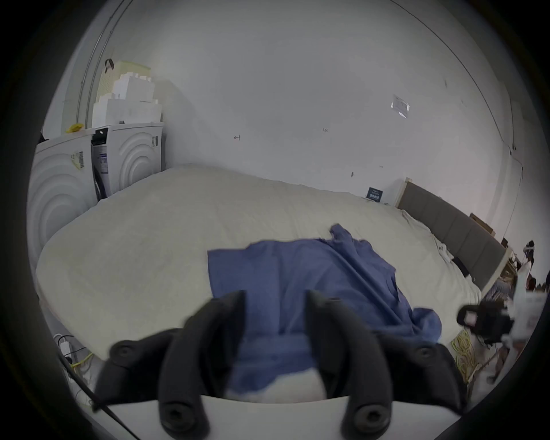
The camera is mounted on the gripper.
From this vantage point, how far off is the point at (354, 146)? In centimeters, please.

Estimated at 115.5 centimeters.

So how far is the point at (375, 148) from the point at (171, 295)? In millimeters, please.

Roughly 1612 millimeters.

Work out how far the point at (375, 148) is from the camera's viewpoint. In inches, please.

Approximately 45.5 inches.

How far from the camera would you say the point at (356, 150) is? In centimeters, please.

It's roughly 117.4 centimeters from the lens.

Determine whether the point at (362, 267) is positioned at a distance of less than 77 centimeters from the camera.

Yes

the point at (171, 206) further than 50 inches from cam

No

